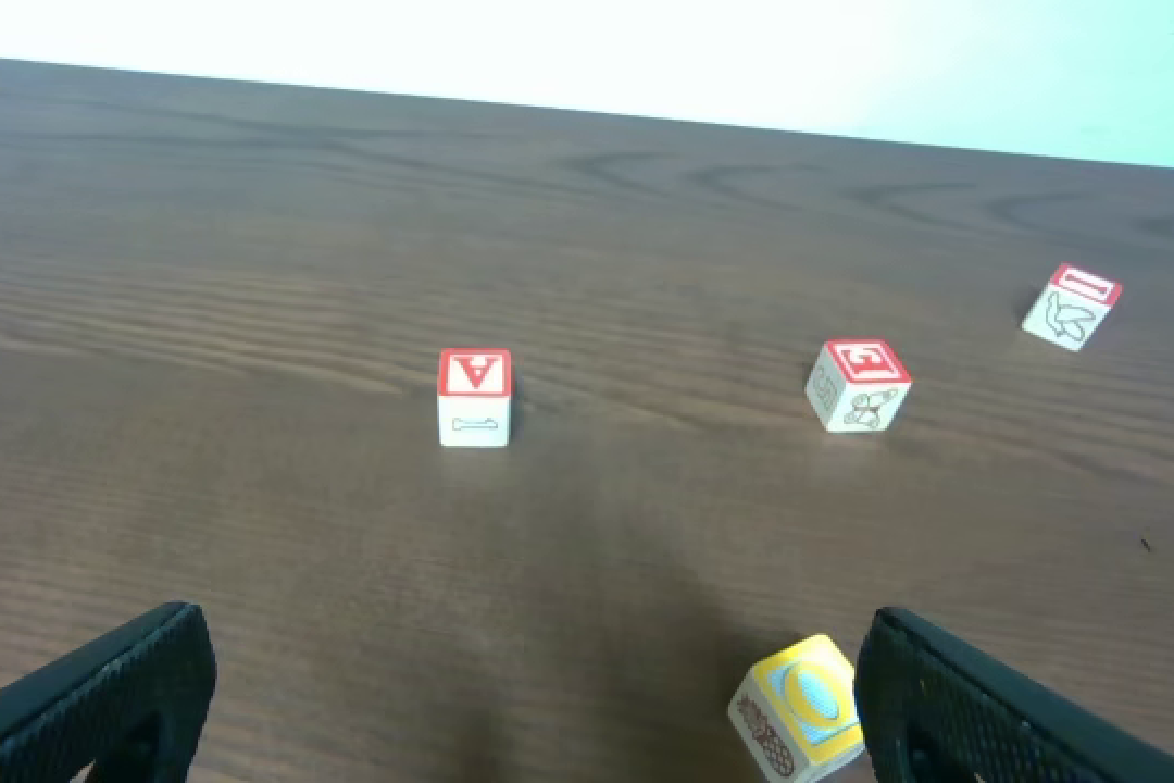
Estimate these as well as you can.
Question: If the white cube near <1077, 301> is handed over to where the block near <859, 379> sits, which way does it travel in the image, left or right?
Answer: left

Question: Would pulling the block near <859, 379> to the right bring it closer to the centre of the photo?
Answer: no

